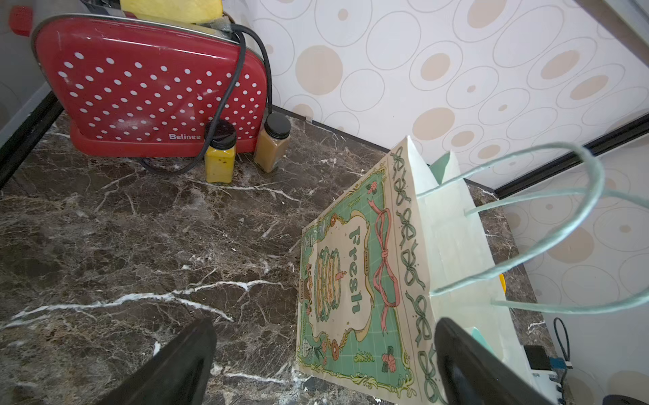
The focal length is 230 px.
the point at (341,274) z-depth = 27.1cm
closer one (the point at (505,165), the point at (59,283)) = the point at (59,283)
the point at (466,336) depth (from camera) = 8.1cm
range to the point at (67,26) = 21.5cm
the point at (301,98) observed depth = 55.7cm
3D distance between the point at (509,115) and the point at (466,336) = 70.3cm
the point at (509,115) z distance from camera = 57.9cm
